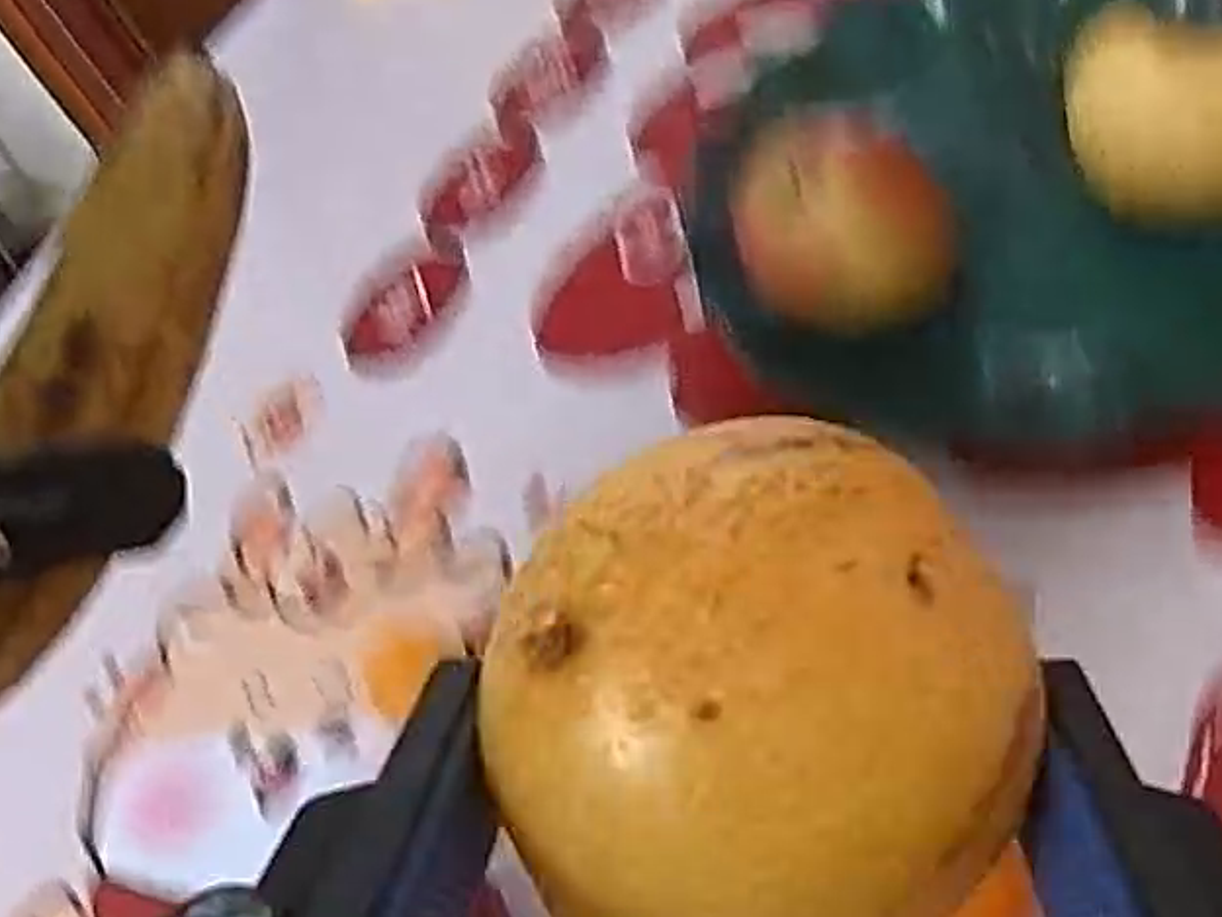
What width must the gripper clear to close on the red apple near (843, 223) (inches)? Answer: about 2.7 in
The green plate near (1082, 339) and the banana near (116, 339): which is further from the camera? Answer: the green plate
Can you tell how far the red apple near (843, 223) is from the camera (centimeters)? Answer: about 34.1 cm
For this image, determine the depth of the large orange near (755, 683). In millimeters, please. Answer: about 90 mm
